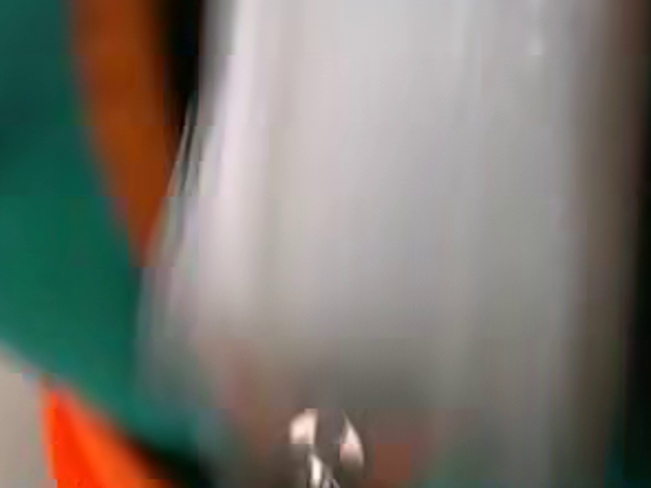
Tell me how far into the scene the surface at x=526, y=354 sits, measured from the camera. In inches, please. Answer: About 3.1 inches.
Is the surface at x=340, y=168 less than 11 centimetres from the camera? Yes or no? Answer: yes
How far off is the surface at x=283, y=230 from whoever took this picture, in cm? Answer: Somewhere near 7.9 centimetres.
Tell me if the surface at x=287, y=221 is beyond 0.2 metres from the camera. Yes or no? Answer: no
